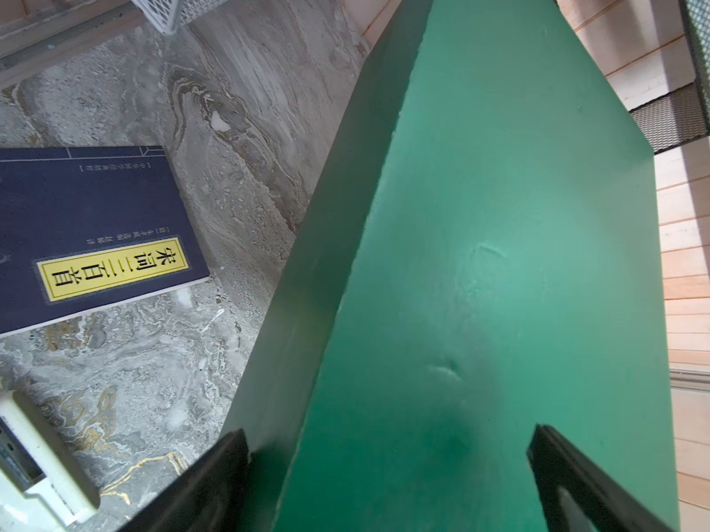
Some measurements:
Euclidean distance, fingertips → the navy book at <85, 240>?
30.4 centimetres
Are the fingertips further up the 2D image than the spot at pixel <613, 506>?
yes
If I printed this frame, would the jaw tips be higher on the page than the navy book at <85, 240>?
no
